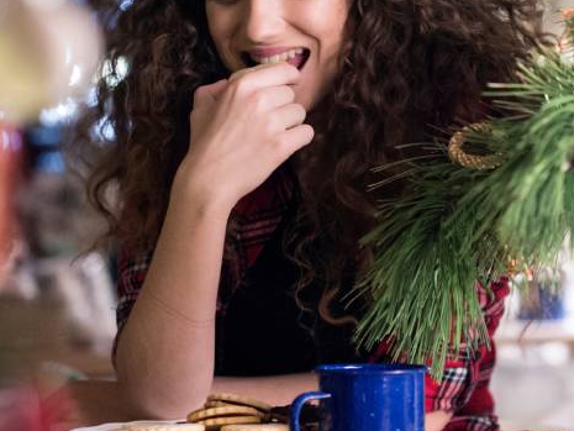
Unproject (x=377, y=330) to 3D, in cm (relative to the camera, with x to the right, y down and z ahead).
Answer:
(7, 9, 124)

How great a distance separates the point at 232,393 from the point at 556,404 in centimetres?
210

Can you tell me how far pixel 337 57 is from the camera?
173 cm

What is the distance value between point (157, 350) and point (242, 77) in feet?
0.96

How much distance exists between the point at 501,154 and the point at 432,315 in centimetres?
15

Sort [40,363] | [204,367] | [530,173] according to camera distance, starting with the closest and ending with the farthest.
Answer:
[40,363]
[530,173]
[204,367]

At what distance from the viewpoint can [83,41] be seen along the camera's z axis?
463 mm

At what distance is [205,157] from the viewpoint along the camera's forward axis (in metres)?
1.53

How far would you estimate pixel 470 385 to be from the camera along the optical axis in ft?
5.27

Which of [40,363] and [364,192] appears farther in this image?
[364,192]

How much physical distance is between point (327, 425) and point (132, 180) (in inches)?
29.1

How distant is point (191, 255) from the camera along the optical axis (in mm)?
1510

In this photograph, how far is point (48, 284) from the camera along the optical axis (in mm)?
3386

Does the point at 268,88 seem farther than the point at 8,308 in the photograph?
Yes

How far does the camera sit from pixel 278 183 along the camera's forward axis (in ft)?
5.89

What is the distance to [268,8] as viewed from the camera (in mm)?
1640

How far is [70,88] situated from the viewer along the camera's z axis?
1.62 feet

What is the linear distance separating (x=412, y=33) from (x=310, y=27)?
0.14 meters

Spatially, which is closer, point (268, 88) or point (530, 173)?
point (530, 173)

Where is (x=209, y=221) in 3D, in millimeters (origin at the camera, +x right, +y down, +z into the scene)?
(-78, 6, 1502)

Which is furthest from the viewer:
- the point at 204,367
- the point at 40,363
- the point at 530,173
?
the point at 204,367

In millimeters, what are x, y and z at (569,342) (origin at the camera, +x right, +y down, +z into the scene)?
(643, 289, 3430)

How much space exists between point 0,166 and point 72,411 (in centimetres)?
8
